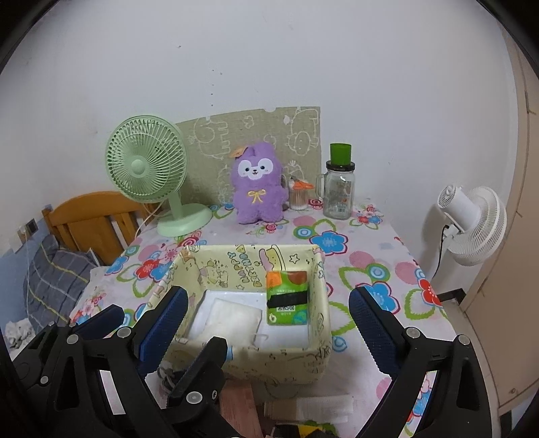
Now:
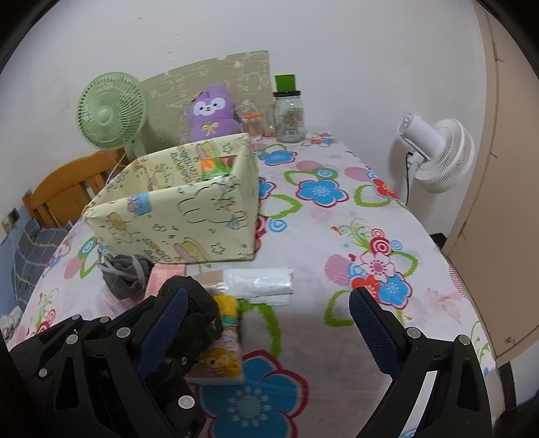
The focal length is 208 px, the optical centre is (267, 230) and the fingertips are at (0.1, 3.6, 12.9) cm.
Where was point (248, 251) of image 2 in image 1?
[317, 381]
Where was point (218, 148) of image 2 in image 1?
[283, 257]
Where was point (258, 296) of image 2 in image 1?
[325, 419]
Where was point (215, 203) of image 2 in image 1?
[304, 364]
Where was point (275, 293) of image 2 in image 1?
[338, 416]
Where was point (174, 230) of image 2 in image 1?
[252, 370]
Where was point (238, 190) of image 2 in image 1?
[328, 355]
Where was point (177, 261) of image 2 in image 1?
[244, 380]
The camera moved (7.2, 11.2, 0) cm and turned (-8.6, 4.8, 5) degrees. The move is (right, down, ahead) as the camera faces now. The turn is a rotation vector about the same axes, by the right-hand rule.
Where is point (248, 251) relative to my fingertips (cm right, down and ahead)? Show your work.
In image 1: (317, 381)
Lens distortion: too large to triangulate
Estimated depth ≈ 21.0 cm
Right of the camera = (x - centre x) × depth / focal length = (248 - 267) × 21.0 / 208 = -1.9 cm
Down from the camera = (y - centre y) × depth / focal length = (251 - 230) × 21.0 / 208 = 2.1 cm
Offset = (right, down, depth) - fingertips = (-1.9, 2.1, 21.0) - (0.1, 3.6, 12.9) = (-2.0, -1.5, 8.1) cm
Between the fingers? no
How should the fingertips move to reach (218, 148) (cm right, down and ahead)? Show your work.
In image 1: (283, 257)
Lens distortion: too large to triangulate
Estimated depth ≈ 27.9 cm
Right of the camera ≈ -7.2 cm
Down from the camera ≈ -12.0 cm
Offset = (right, down, depth) - fingertips = (-7.2, -12.0, 27.9) - (0.1, 3.6, 12.9) = (-7.3, -15.6, 15.0) cm
Between the fingers? no
